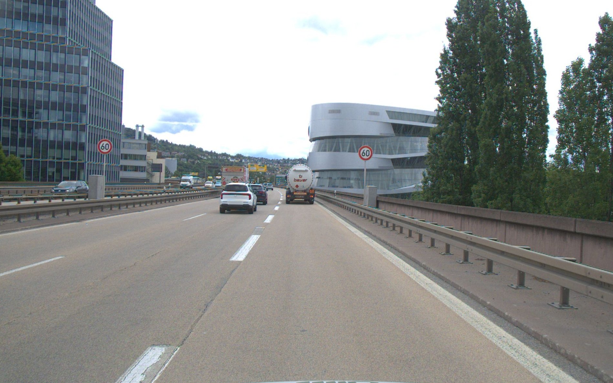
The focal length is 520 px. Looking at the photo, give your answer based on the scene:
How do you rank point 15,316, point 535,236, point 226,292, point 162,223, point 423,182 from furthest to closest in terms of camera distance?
point 423,182, point 162,223, point 535,236, point 226,292, point 15,316

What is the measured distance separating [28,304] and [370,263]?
21.2 ft

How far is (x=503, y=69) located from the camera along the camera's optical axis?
37.1m

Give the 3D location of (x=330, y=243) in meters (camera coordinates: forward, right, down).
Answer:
(14.76, 0.66, 1.40)

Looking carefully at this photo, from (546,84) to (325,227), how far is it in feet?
76.9

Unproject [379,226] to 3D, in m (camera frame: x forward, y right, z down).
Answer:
(20.68, 2.89, 1.32)

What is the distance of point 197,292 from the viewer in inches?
302

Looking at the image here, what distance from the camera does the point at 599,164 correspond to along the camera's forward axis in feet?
85.3

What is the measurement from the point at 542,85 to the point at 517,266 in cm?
3235

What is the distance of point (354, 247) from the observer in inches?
544

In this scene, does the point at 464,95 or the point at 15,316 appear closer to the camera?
the point at 15,316

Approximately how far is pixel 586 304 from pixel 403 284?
272cm

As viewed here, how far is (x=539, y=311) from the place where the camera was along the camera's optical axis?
6.45m

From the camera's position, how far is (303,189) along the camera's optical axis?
4526cm

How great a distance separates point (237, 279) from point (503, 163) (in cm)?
3194

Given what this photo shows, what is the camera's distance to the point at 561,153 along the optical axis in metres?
27.0

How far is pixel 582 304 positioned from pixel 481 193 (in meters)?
32.2

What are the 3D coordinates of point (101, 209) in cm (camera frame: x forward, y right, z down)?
(2833, -1105, 89)

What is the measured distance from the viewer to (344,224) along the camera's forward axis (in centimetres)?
2290

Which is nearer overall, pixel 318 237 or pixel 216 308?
pixel 216 308

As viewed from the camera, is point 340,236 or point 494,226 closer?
point 494,226

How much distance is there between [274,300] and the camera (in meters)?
7.20

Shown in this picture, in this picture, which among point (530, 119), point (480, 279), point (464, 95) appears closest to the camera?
point (480, 279)
